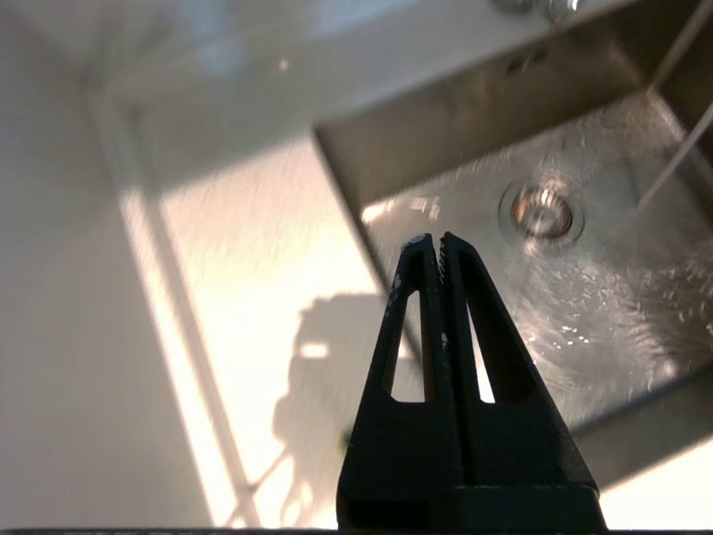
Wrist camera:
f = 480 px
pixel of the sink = column 474, row 218
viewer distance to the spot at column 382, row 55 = 17 in.
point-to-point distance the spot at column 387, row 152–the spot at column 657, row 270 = 16 in.
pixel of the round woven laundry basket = Not visible.
